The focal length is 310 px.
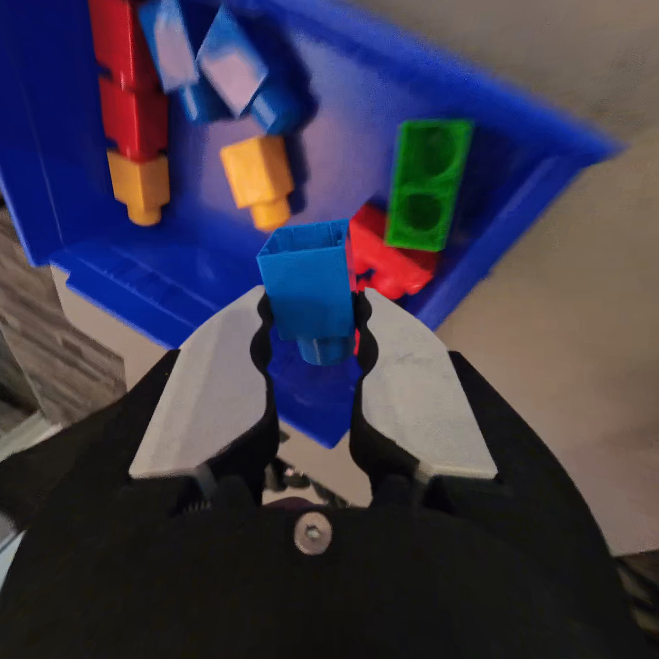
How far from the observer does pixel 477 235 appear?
16.6cm

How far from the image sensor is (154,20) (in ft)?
0.534

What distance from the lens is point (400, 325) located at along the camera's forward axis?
10.3cm

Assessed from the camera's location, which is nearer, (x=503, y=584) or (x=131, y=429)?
(x=503, y=584)

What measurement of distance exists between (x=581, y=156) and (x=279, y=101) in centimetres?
14.9

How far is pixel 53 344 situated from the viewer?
2.556 meters

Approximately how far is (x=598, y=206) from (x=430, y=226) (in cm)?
8.8

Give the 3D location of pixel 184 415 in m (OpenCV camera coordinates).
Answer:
(-0.034, 0.020, 0.072)

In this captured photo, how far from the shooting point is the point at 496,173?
17.9cm

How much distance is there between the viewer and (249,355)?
3.51 inches

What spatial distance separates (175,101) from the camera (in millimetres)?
218

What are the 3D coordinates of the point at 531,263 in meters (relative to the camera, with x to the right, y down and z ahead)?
(0.129, -0.043, 0.206)

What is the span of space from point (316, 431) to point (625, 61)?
10.13 inches

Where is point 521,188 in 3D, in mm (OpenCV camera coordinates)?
(86, -64, 141)

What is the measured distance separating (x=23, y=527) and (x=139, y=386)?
1330 mm

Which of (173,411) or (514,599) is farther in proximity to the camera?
(173,411)

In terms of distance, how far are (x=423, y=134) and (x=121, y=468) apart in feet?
0.651

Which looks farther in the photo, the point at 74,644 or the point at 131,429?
the point at 131,429

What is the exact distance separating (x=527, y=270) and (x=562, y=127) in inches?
5.47

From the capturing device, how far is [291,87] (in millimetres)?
188

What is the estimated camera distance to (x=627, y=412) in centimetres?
24.4
